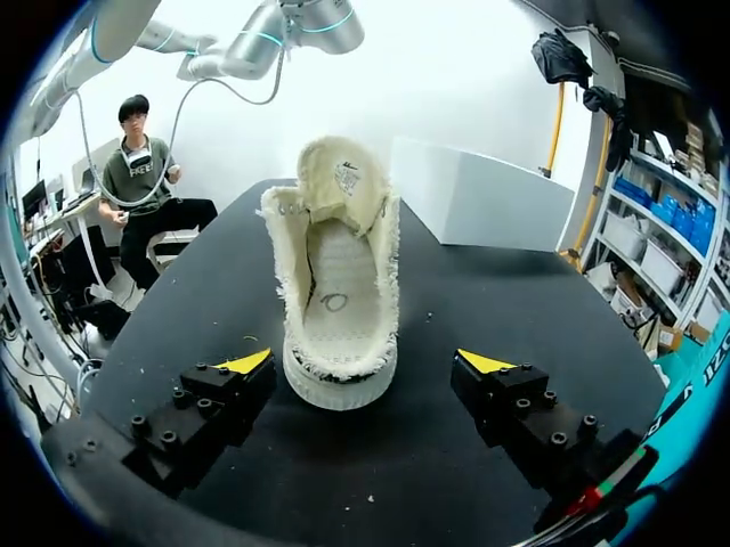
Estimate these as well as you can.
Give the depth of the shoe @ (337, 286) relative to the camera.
218 millimeters or so.
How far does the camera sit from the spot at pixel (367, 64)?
That's 1048 millimeters.
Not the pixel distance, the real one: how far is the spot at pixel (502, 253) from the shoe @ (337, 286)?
284 millimeters or so.
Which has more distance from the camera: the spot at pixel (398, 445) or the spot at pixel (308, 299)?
The spot at pixel (308, 299) is deeper.
